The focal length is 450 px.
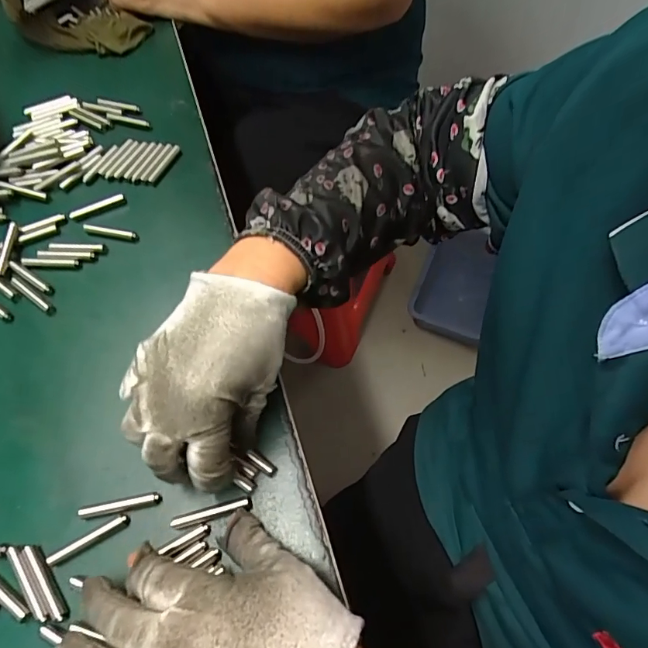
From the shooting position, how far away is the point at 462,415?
1.354 ft

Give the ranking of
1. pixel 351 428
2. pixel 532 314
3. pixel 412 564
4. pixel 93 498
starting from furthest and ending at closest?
pixel 351 428 > pixel 412 564 > pixel 93 498 > pixel 532 314

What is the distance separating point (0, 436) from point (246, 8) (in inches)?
20.38

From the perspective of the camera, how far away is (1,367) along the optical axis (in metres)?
0.336

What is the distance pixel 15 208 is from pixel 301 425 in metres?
0.748

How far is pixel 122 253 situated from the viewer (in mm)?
381

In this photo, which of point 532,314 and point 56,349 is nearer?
point 532,314

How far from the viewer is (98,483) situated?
290mm

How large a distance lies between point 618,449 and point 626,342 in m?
0.051

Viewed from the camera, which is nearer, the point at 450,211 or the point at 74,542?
the point at 74,542

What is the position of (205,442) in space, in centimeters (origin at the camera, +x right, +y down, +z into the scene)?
(-6.3, 6.3, 23.5)

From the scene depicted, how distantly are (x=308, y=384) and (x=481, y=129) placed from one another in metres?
0.882

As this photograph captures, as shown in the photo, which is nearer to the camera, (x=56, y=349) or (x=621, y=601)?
(x=621, y=601)

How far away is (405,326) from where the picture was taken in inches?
46.62

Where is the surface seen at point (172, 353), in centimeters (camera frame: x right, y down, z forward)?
(-8.3, 1.6, 24.4)

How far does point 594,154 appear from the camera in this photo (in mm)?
219

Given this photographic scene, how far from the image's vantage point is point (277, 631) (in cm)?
20.0

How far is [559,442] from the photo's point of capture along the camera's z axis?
9.37 inches

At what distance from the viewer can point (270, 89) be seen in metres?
0.631

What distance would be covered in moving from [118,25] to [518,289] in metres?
0.529

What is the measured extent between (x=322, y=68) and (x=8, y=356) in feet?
1.695

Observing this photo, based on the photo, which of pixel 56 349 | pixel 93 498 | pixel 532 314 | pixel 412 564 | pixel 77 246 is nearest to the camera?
pixel 532 314

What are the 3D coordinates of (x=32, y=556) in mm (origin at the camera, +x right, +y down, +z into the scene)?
(-174, 139, 264)
